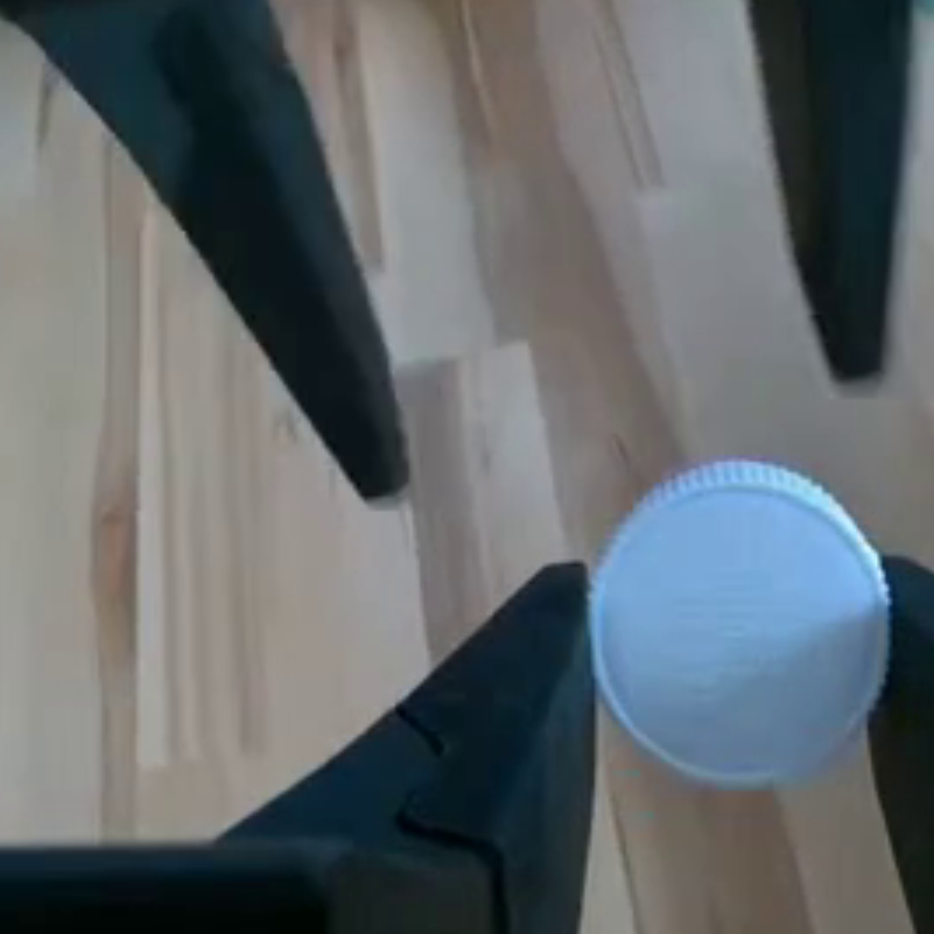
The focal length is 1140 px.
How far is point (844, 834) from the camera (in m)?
0.289
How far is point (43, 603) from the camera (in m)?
0.345
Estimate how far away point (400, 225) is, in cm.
39.3
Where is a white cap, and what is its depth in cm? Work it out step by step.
Location: (736, 624)
Endpoints: (739, 460), (739, 785)
Size in the image = 785 − 460 = 325 px
Real size ≈ 2.7 cm
Depth = focal length × real size / size in the image = 1140 × 2.7 / 325 = 9.5 cm
